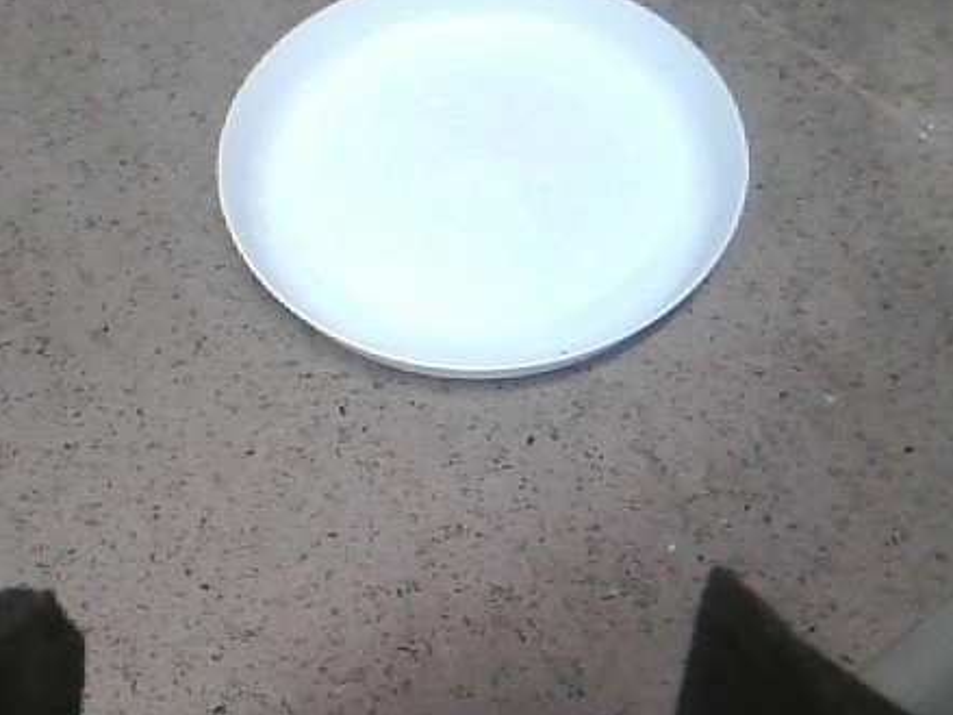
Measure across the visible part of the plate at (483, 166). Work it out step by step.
True span: about 18.2 cm
Edges: (218, 172), (745, 172)
Span in the image = 745 - 218 = 527 px
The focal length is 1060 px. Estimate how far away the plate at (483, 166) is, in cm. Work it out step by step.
Distance = focal length * true span / span in the image = 1060 * 18.2 / 527 = 36.6 cm
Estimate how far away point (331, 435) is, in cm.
34.2
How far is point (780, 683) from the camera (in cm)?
9.4
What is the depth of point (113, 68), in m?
0.43
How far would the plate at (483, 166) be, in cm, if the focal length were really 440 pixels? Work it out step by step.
Distance = focal length * true span / span in the image = 440 * 18.2 / 527 = 15.2 cm
